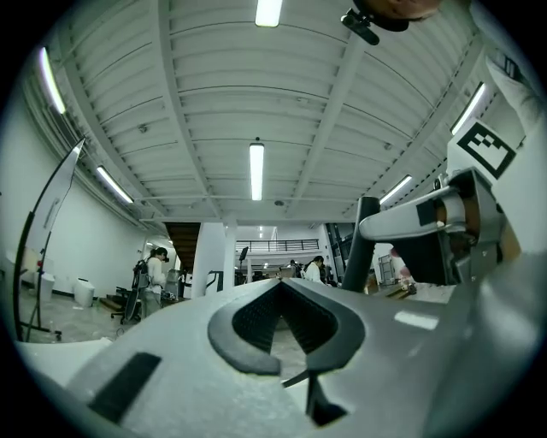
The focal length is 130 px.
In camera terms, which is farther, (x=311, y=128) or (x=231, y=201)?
(x=231, y=201)

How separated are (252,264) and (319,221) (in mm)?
4798

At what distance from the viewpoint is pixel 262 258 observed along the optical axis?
6298 millimetres

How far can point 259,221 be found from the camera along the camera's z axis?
353.6cm

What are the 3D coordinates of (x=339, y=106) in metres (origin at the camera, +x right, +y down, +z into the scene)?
(0.732, -1.285, 1.120)

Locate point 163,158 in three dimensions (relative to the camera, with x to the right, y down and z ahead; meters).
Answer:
(-1.944, -1.027, 1.698)

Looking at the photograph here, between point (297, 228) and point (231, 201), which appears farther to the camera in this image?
point (297, 228)

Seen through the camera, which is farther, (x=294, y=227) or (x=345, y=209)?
(x=294, y=227)

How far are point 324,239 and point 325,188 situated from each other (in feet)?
14.720

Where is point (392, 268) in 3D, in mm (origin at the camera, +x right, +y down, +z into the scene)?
(4109, 1774, 3459)

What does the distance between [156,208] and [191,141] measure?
234.1cm

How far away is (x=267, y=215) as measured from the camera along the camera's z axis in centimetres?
347.5

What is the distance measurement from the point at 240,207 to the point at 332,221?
2717 mm

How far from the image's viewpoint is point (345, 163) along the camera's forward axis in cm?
211.1

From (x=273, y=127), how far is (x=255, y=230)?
5.213 metres

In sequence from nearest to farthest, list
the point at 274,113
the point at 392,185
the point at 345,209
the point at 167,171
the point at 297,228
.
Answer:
the point at 274,113, the point at 167,171, the point at 392,185, the point at 345,209, the point at 297,228

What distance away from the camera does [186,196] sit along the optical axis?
7.817ft

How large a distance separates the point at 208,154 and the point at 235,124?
26.76 inches

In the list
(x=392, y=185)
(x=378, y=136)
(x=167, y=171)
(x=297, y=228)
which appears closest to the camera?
(x=378, y=136)

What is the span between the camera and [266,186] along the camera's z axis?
2.573 metres

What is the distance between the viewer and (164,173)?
1.974 m

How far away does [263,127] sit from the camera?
1521 mm

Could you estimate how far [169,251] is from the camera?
409.0cm
